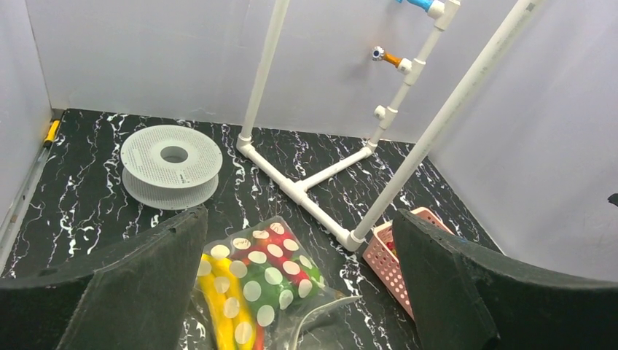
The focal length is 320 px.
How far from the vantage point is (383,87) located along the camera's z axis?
988mm

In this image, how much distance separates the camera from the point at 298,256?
54.2 cm

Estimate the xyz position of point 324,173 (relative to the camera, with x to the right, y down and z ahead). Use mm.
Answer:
(56, -11, 838)

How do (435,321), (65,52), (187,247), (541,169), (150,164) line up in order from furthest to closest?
(541,169)
(65,52)
(150,164)
(187,247)
(435,321)

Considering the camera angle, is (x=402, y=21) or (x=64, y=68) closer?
(x=64, y=68)

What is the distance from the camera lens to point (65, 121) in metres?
0.714

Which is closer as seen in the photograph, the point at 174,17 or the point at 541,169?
the point at 174,17

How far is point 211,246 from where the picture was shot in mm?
508

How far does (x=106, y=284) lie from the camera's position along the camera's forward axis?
0.074 m

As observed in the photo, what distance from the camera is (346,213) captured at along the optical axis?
0.795 metres

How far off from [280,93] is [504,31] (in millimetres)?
585

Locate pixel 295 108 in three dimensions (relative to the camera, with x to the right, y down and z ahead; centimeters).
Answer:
(-2.3, -20.8, 94.2)

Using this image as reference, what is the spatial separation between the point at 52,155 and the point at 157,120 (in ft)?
0.815

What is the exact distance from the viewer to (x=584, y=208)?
76.2 centimetres

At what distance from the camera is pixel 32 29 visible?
2.052ft

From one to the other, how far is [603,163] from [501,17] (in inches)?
19.79

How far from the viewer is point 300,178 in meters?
0.835

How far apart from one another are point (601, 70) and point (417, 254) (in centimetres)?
95.7

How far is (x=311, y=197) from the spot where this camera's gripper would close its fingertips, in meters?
0.650

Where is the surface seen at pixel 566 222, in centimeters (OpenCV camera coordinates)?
(67.3, 11.2, 79.4)

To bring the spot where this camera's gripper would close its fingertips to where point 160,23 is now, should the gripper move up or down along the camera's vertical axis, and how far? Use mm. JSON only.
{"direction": "up", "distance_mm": 357}

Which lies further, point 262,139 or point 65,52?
point 262,139

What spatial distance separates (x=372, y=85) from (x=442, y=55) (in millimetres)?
237

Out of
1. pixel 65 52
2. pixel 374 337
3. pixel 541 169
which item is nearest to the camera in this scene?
pixel 374 337

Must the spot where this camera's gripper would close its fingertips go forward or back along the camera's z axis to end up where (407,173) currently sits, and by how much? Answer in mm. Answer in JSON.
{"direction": "forward", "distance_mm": 405}

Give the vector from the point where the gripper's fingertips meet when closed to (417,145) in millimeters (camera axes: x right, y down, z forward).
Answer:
(194, -72, 377)

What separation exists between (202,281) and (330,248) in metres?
0.295
